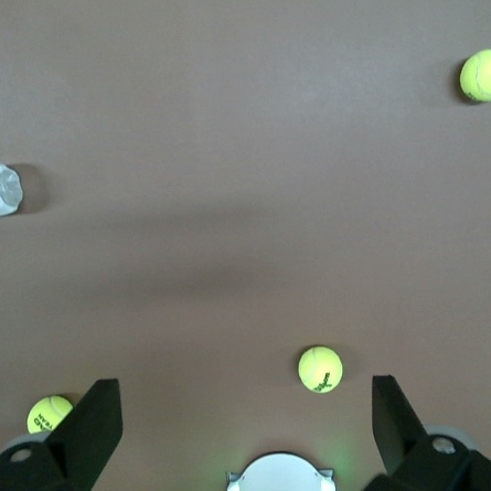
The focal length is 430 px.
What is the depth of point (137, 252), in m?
0.67
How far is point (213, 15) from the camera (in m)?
0.59
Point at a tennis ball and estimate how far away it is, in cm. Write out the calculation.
Pixel: (487, 77)
Opposite edges: (487, 50), (487, 100)
Apparent size = 100 - 50 = 50 px
True size ≈ 6.4 cm
Distance from the camera = focal length · true size / apparent size = 430 · 6.4 / 50 = 55.0 cm
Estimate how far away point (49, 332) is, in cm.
69.7
